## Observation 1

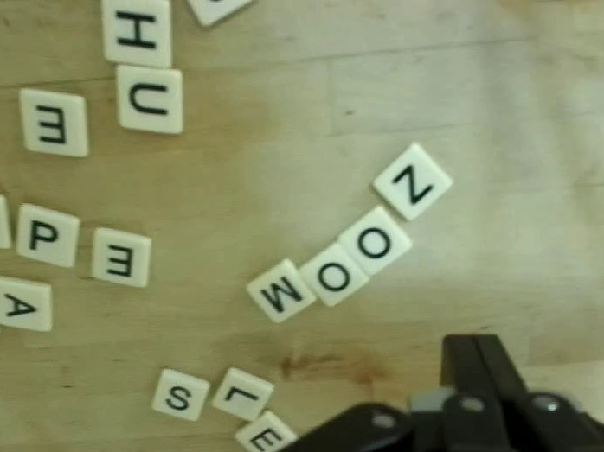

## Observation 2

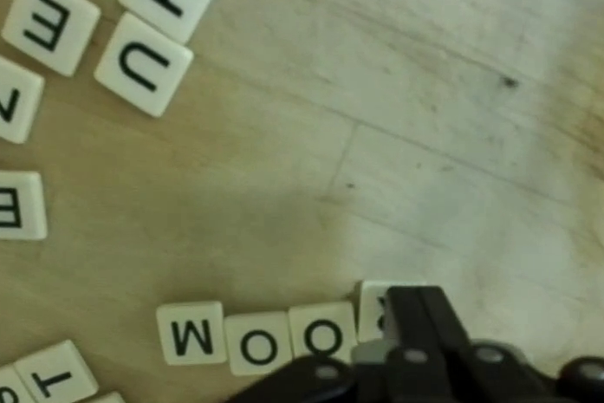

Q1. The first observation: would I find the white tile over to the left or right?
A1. Left.

